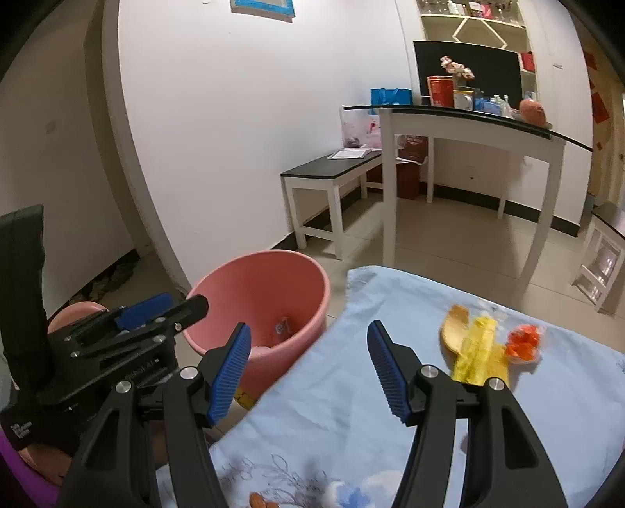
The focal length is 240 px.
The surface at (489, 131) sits 0.480 m from the camera.
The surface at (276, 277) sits 0.430 m from the camera.
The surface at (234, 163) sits 0.905 m from the camera.
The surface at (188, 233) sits 0.828 m from the camera.
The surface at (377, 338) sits 0.101 m from the camera.
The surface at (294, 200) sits 1.216 m from the camera.
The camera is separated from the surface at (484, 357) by 0.189 m.
